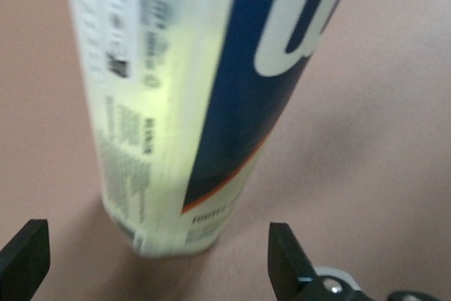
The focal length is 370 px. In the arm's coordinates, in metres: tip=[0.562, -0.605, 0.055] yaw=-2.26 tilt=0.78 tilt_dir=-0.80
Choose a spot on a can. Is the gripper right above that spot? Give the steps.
Can: pixel (188, 62)
Where the gripper would land: (155, 278)
Offset right in the image ≈ 0.002 m
Offset up in the image ≈ 0.008 m
Image right, in the arm's axes = (cos(yaw), sin(yaw)) = (cos(-2.26), sin(-2.26)) = (-0.636, -0.772)
Image up, in the arm's axes = (-sin(yaw), cos(yaw)) = (0.772, -0.636)
Move = offset right × image right + offset up × image up = 0.002 × (-0.636, -0.772) + 0.008 × (0.772, -0.636) = (0.005, -0.007) m
New position = tip + move = (0.562, -0.605) + (0.005, -0.007) = (0.567, -0.612) m
Distance to move = √(0.005² + (-0.007)²) = 0.009 m
Lined up (within 0.02 m)? 0.009 < 0.02, so yes
